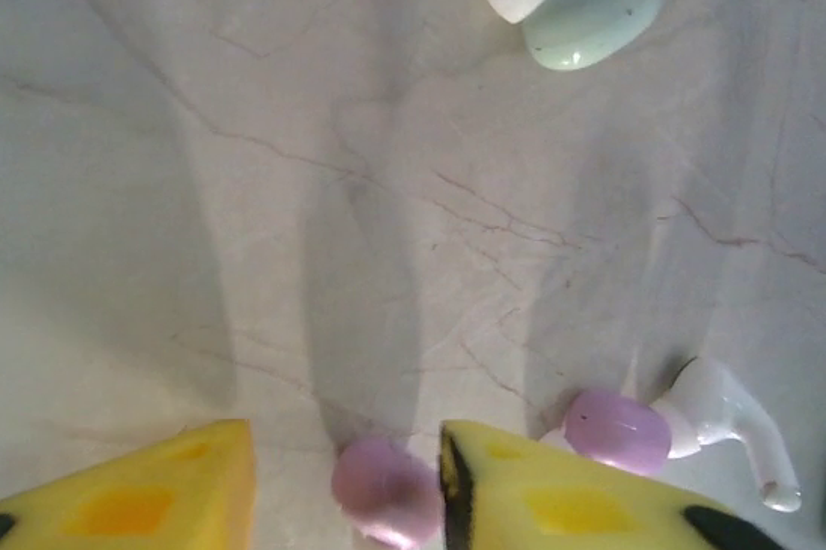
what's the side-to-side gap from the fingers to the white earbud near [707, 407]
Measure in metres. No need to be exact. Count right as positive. +0.07
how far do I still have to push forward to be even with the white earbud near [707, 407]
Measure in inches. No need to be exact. 1
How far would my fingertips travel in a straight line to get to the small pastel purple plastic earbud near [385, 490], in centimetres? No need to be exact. 1
